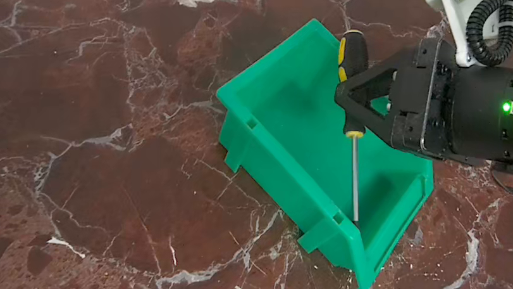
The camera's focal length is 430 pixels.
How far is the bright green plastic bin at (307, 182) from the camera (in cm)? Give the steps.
Physical size ~ 18.2 cm
Edges: (253, 64), (393, 248)
Apparent size = sqrt((393 - 253)**2 + (248 - 64)**2) = 231 px
Distance from the camera = focal length * physical size / apparent size = 430 * 18.2 / 231 = 33.9 cm
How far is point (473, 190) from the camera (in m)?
0.46
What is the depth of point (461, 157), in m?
0.29
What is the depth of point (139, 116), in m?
0.36
